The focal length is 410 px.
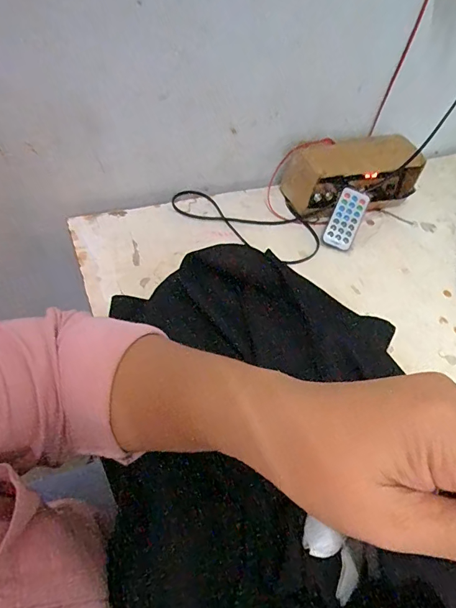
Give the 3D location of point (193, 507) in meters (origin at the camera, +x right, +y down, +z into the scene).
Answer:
(-0.027, 0.160, 0.324)

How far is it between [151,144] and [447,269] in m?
0.42

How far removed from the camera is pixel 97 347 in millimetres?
274

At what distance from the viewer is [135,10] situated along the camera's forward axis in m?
0.39

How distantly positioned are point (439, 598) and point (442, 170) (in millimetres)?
638

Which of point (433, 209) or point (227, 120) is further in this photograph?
point (433, 209)

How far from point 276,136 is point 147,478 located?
1.465 ft

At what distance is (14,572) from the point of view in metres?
0.21

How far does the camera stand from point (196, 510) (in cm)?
32.3

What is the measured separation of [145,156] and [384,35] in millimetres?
330

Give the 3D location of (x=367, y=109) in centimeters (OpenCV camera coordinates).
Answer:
(19.8, -27.5, 58.5)

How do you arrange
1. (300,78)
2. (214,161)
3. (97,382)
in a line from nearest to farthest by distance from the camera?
(97,382), (300,78), (214,161)

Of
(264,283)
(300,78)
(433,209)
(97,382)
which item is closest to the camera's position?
(97,382)

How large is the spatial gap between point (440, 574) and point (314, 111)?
1.682 feet

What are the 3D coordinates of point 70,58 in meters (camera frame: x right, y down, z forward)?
(-0.146, -0.227, 0.382)

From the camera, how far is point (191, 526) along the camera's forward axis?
319mm

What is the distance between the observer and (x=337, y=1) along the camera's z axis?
1.454 feet

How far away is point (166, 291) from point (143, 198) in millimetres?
178

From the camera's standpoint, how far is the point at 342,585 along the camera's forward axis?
10.19 inches

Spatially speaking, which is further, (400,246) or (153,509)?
(400,246)

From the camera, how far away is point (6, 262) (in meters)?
0.55

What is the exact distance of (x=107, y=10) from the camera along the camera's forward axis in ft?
1.24

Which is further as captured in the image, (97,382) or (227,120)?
(227,120)
